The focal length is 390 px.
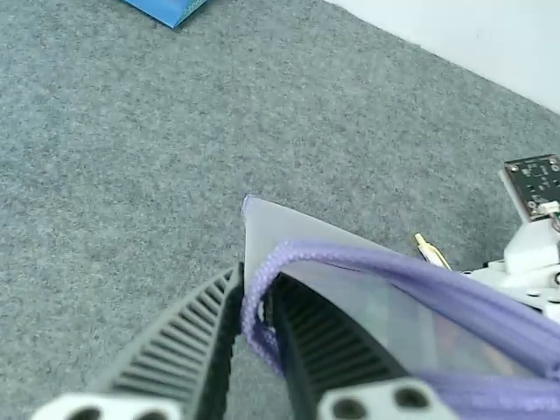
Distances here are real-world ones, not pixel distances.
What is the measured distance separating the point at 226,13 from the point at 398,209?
28.2 centimetres

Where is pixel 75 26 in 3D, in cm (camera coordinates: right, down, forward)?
(-19.9, -18.0, 38.9)

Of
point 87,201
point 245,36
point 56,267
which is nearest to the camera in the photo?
point 56,267

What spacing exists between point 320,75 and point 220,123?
0.129 metres

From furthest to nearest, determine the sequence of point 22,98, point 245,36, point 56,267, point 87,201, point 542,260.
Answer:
point 245,36 → point 22,98 → point 87,201 → point 56,267 → point 542,260

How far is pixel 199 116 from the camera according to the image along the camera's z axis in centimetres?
37.4

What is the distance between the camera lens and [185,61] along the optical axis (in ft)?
1.302

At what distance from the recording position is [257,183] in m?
0.355

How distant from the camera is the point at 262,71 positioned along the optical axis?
41.2cm

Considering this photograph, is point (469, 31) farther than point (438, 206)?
Yes

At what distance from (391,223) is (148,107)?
0.249m

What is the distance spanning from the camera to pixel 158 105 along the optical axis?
0.370 metres

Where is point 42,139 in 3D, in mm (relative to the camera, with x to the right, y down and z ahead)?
(-198, -59, 333)

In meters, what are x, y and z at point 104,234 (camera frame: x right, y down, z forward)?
(-0.136, 0.020, 0.310)

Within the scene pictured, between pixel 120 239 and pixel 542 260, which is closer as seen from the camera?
pixel 542 260

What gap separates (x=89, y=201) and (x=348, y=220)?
219mm

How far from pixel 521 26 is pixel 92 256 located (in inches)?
18.80

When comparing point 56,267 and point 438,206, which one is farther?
point 438,206

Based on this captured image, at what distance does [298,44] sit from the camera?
1.438ft

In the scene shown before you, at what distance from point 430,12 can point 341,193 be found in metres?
0.246

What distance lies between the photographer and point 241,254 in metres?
0.325

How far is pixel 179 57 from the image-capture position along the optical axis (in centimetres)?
39.8

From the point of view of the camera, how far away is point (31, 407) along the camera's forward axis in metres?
0.255
